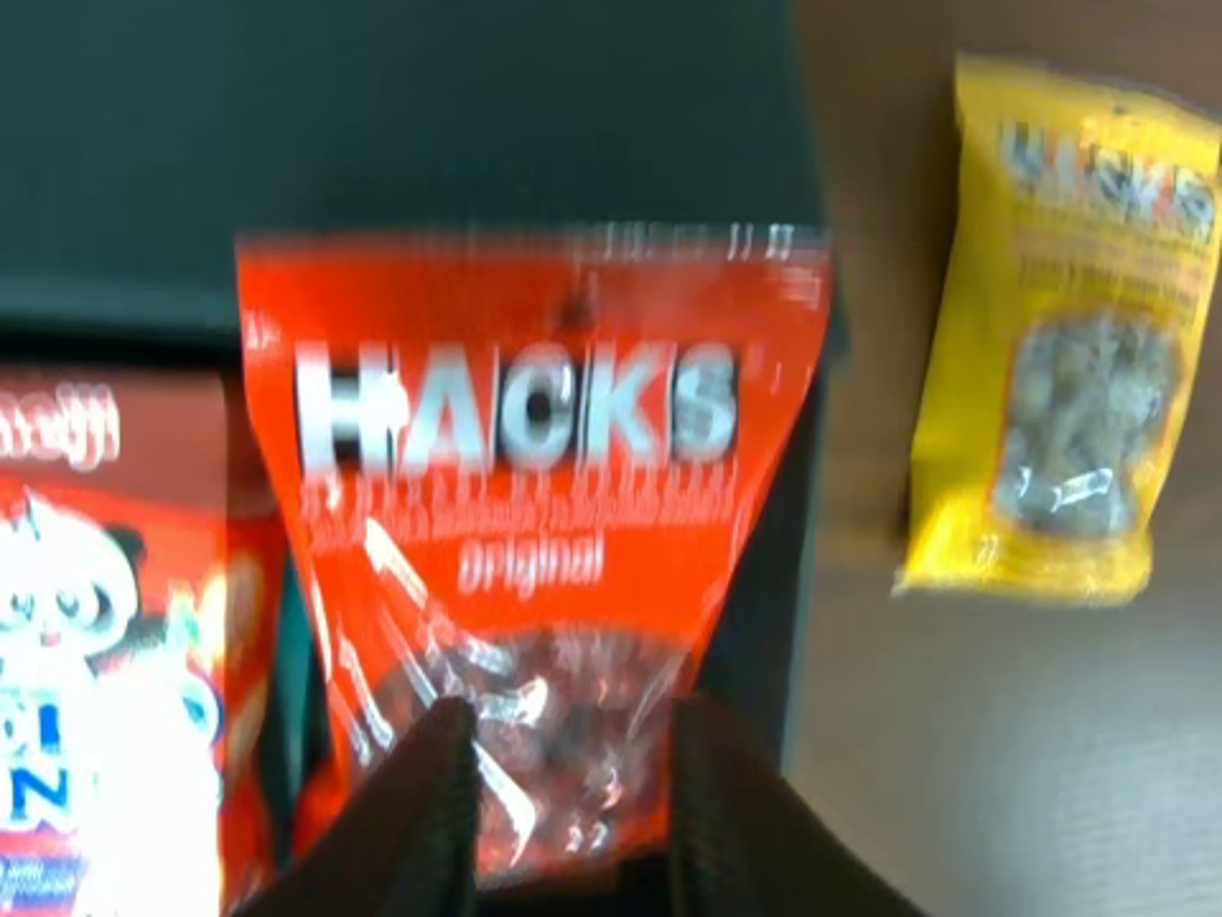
After turning this image 90 degrees to the left, is the yellow bag at (1093, 182) in the top or bottom half?
top
Suppose you trimmed away the left half of the picture. Would most of the Hello Panda box at (64, 526) remain?
no
Which side of the image centre is crowded by the Hello Panda box at (64, 526), right or left?
left
